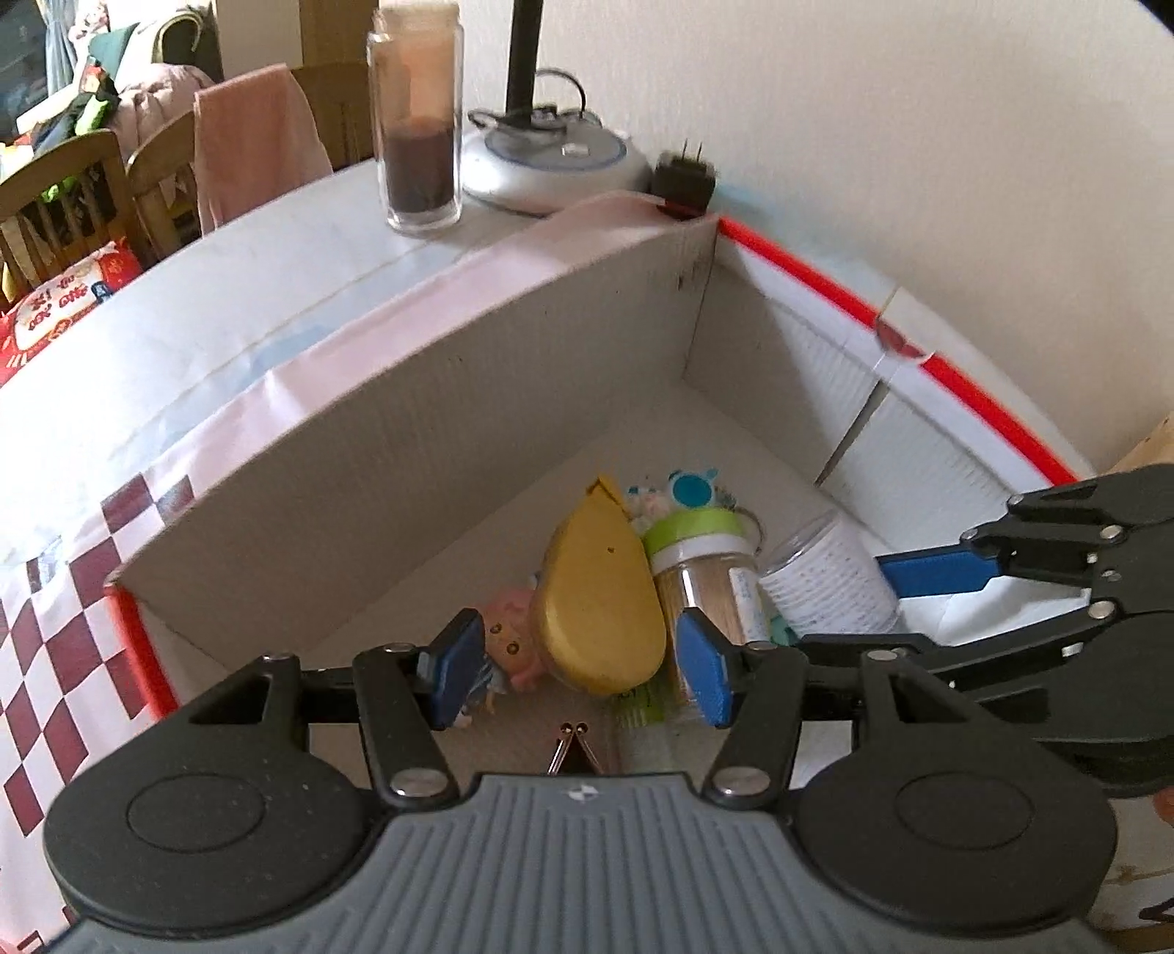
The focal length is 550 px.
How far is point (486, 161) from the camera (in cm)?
39.6
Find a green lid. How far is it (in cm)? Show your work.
Location: (703, 521)
Opposite edges: (643, 539), (738, 517)
Span in pixels = √((738 - 643)² + (539 - 517)²) = 98 px
Physical span ≈ 3.8 cm
Depth = focal length × physical span / span in pixels = 550 × 3.8 / 98 = 21.3 cm
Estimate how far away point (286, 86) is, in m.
0.545
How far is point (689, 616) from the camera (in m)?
0.133
